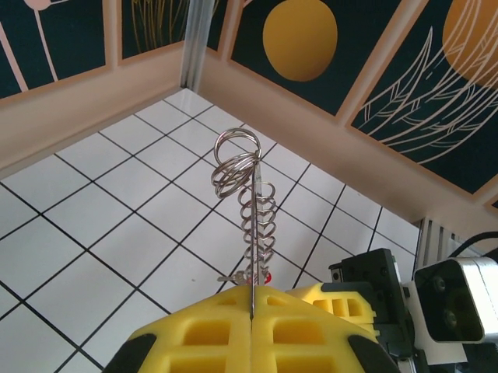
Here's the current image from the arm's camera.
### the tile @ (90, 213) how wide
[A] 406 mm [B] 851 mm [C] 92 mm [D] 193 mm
[C]

